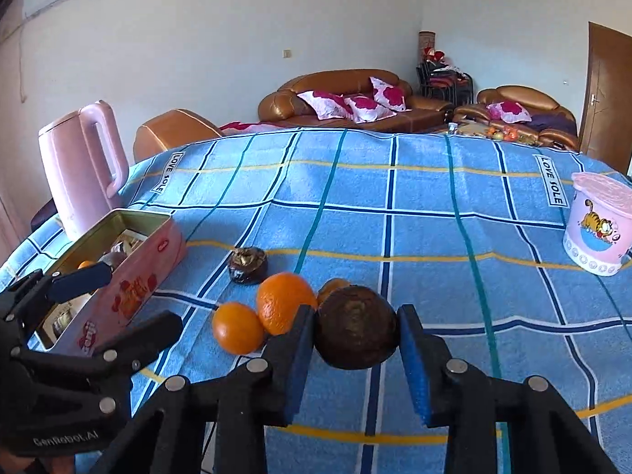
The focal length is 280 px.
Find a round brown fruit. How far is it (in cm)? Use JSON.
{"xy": [356, 329], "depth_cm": 10.7}
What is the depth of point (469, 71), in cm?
332.7
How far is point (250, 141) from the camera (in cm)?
42.0
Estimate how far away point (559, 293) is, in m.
0.20
